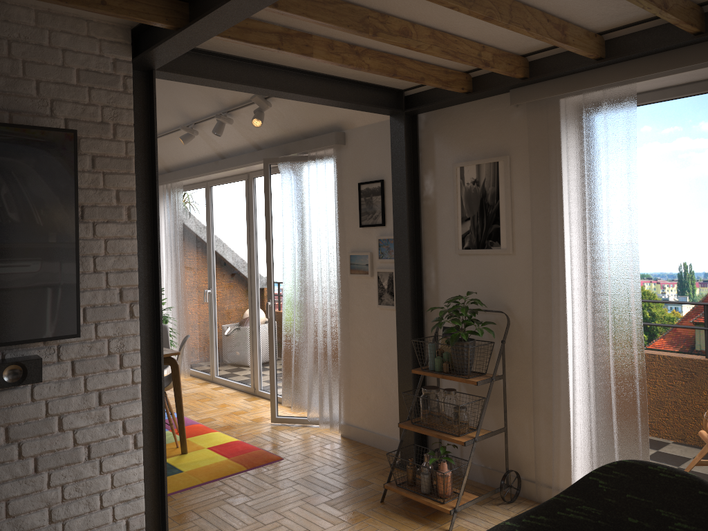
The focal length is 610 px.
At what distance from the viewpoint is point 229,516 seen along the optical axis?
343cm

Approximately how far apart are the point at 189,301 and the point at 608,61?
221 inches

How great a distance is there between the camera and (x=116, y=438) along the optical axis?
263cm

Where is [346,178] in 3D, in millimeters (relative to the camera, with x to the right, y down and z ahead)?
(-56, -472, 4706)

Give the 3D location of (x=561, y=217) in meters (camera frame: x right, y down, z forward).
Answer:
(1.12, -0.12, 3.33)

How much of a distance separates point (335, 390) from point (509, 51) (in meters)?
2.82

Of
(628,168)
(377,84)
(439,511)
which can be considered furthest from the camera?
(377,84)

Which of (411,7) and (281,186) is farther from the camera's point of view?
(281,186)

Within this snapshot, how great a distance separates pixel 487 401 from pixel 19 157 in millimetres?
2581

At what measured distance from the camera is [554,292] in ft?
10.9

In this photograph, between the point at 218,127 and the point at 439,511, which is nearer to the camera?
the point at 439,511

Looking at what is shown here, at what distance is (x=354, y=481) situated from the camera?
387cm

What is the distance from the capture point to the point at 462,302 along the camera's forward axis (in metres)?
3.88

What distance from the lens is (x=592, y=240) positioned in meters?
3.14

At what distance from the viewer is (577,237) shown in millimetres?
3230

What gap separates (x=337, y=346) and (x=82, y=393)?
8.06ft

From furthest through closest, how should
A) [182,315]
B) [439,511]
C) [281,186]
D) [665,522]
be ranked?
[182,315] > [281,186] > [439,511] > [665,522]

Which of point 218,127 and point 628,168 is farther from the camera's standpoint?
point 218,127

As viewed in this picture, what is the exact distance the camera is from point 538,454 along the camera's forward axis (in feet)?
11.1

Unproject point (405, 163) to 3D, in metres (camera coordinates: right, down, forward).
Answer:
(0.34, -0.50, 4.00)

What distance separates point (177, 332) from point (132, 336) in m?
4.37

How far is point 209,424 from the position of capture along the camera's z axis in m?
5.20

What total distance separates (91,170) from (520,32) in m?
1.91
